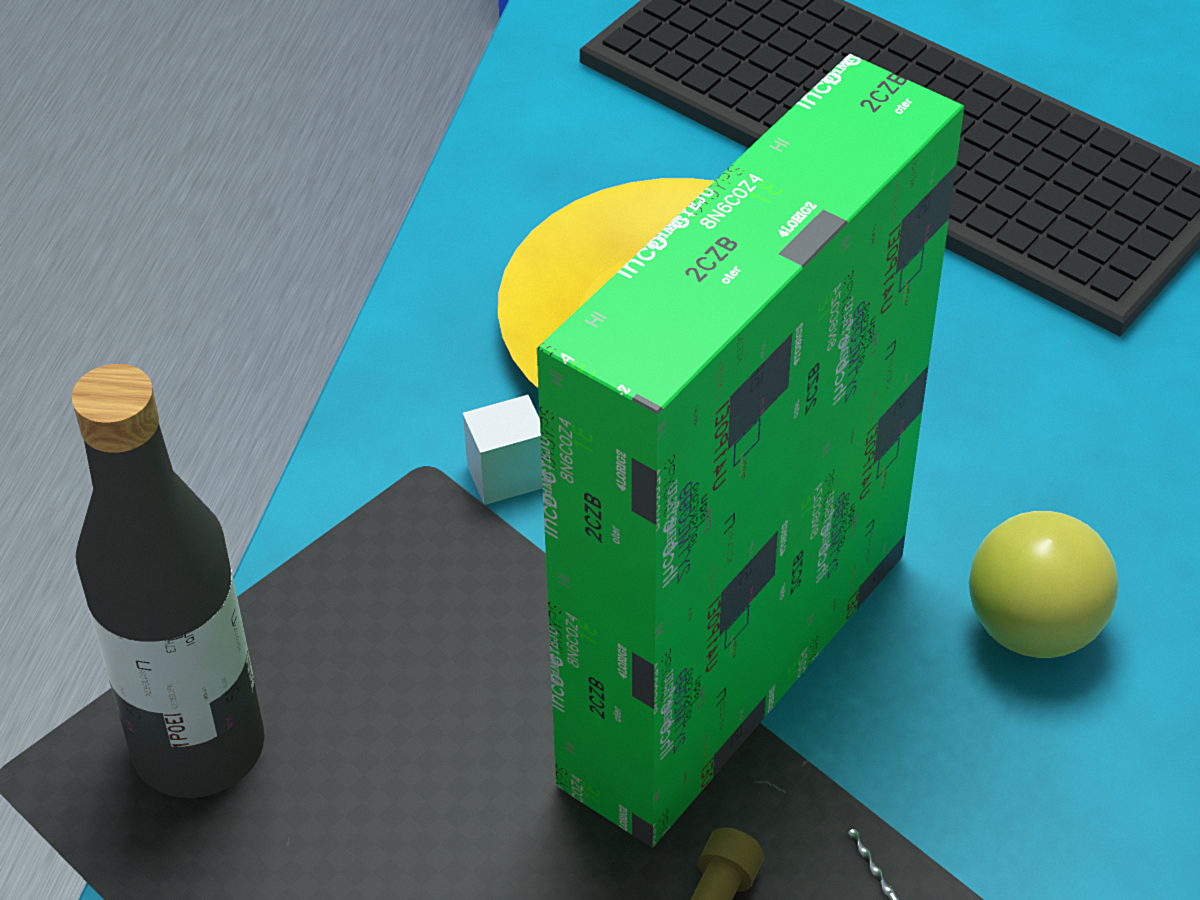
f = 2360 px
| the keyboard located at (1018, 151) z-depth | 129 centimeters. |
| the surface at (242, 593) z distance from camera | 111 centimeters. |
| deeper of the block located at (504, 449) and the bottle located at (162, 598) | The block. |
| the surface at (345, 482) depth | 116 centimeters. |
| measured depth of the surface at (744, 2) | 138 centimeters. |
